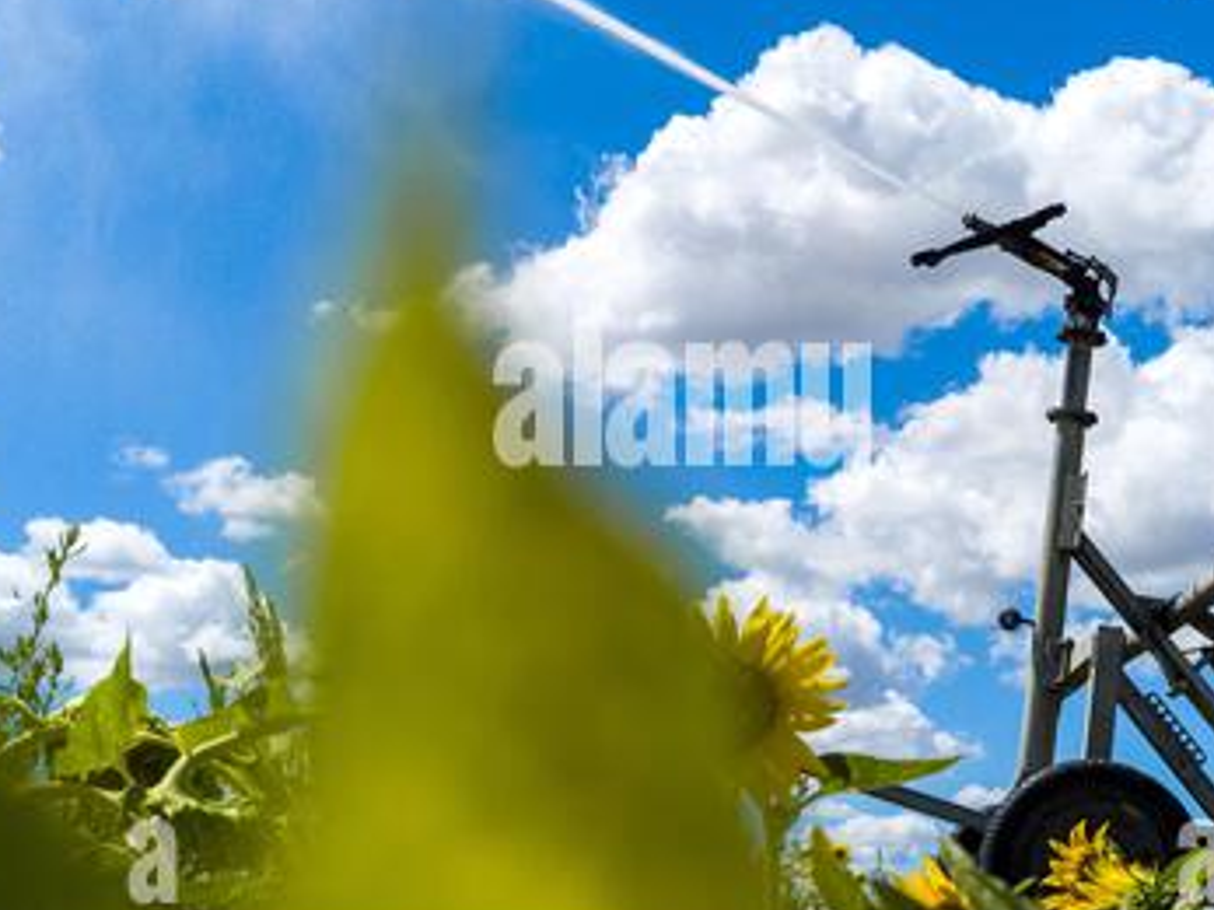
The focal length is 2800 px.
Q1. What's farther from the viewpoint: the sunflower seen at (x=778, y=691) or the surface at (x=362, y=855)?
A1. the sunflower seen at (x=778, y=691)

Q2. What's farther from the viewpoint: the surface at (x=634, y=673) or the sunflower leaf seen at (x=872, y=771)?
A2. the sunflower leaf seen at (x=872, y=771)

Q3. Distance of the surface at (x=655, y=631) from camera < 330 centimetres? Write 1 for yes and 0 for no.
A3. 1

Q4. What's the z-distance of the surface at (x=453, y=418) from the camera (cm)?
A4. 205.5 centimetres

